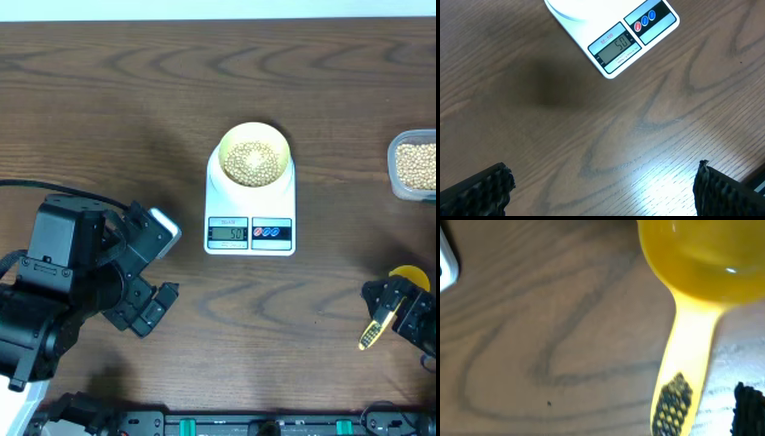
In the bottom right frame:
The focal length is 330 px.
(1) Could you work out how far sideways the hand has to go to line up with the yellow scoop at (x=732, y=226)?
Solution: right 7.5 cm
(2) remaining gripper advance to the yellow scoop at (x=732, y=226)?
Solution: 7.5 cm
